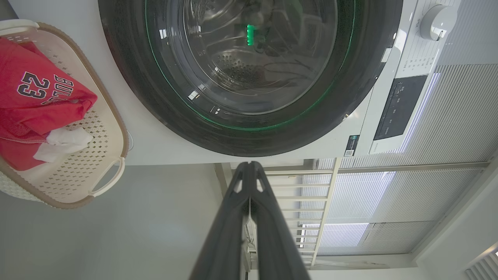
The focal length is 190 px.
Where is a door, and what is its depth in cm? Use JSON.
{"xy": [155, 97], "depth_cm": 38.4}
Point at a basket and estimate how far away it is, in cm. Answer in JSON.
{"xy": [113, 112], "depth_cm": 45.0}
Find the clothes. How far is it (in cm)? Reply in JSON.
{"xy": [34, 97], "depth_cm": 27.3}
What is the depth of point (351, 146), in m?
0.479
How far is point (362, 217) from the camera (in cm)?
202.7
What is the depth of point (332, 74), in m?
0.357
